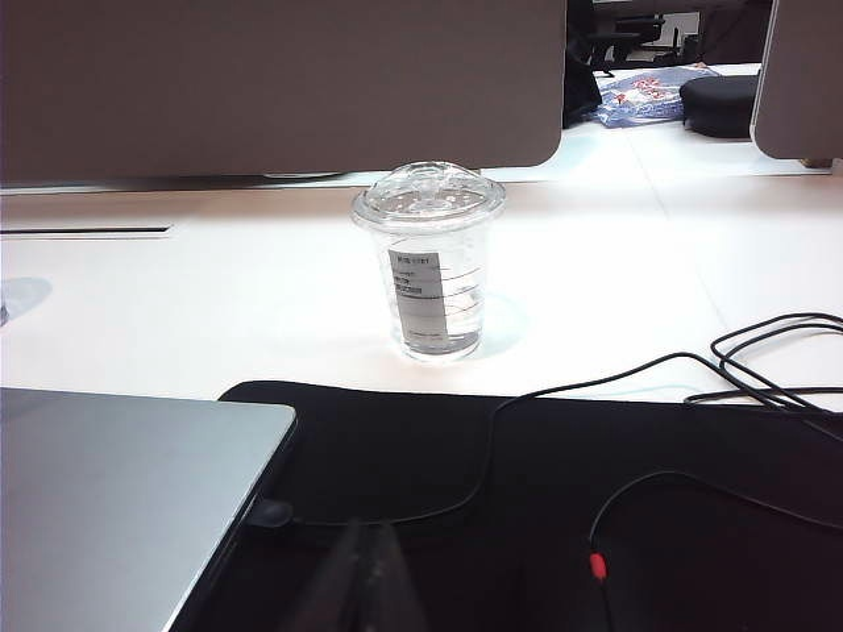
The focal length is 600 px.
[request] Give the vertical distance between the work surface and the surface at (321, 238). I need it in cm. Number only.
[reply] 0.0
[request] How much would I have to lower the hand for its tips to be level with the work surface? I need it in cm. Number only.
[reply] 15.0
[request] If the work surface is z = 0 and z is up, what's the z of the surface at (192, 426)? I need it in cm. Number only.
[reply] 2.5
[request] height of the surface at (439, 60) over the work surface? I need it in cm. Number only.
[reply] 14.2
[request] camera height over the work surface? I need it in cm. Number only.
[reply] 23.0
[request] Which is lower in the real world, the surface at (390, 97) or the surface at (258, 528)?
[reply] surface at (258, 528)
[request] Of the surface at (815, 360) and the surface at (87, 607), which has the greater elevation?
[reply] surface at (87, 607)
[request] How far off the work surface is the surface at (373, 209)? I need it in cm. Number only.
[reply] 10.7
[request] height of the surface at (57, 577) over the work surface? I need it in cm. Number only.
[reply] 2.5
